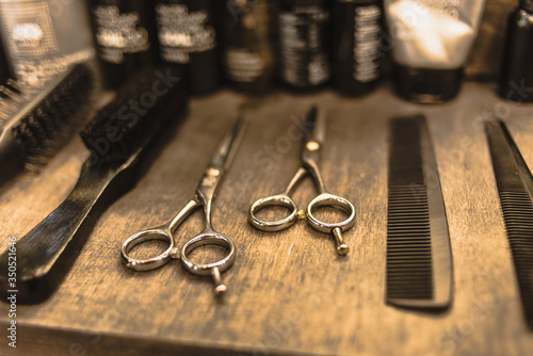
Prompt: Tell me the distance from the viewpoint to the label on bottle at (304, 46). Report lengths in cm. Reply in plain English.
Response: It's 63.0 cm away.

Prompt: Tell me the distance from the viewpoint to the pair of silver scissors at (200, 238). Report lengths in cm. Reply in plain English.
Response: It's 47.9 cm away.

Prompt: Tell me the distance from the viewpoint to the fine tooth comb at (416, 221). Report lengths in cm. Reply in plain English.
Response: It's 49.0 cm away.

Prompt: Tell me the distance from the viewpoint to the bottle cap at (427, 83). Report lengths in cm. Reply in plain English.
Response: It's 63.0 cm away.

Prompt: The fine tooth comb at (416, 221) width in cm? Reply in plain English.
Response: It's about 3.8 cm across.

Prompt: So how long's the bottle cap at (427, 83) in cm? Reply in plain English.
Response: That's around 5.5 cm.

